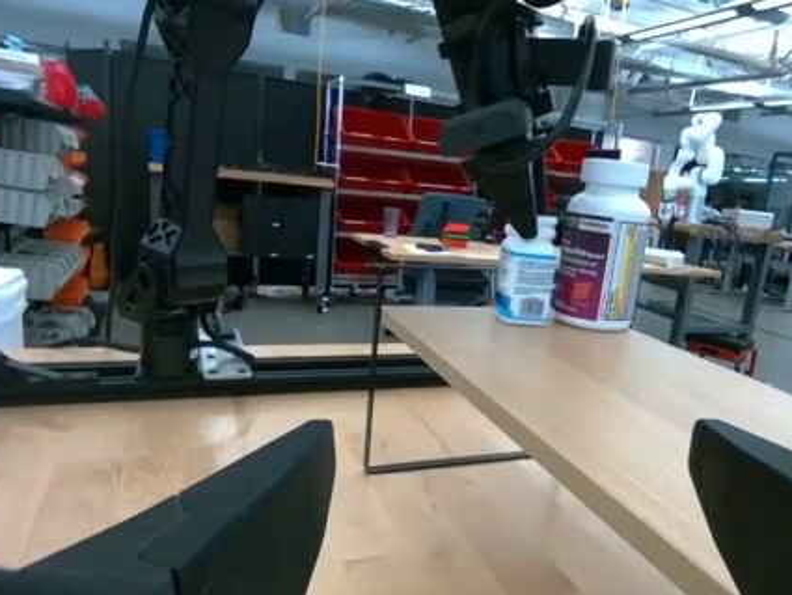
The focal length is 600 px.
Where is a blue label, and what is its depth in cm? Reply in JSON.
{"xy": [526, 273], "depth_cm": 45.1}
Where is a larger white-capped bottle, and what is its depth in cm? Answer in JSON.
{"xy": [600, 245], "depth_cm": 46.0}
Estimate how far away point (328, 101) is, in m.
3.717
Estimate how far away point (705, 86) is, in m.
4.875
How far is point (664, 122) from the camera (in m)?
4.967
